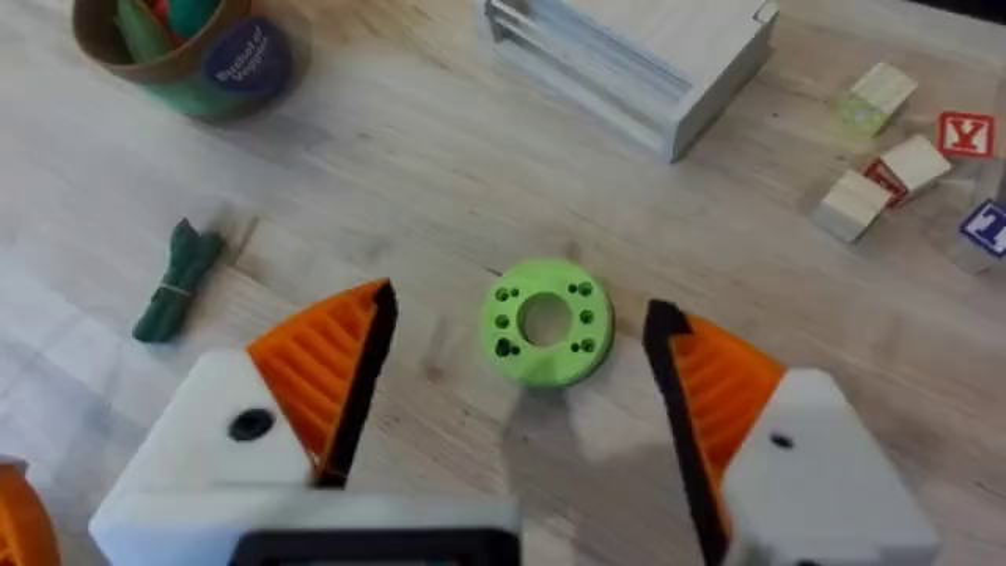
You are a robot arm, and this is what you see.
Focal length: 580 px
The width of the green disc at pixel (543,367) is 87 millimetres.
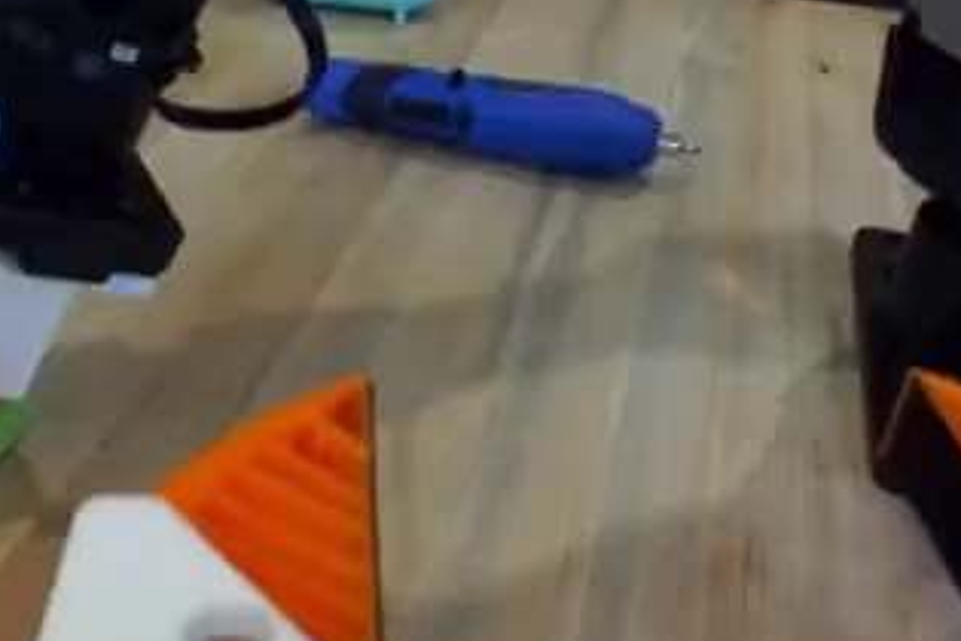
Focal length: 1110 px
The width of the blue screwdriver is 42 millimetres.
